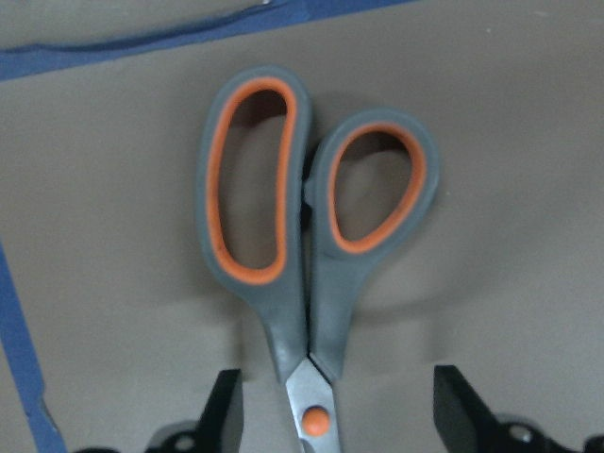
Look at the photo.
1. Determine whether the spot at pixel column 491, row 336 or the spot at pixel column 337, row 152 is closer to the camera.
The spot at pixel column 337, row 152.
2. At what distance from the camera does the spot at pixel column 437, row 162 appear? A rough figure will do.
Around 14 centimetres.
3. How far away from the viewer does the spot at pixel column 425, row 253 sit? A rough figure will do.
Around 16 centimetres.
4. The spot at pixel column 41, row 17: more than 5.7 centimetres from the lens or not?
Yes.
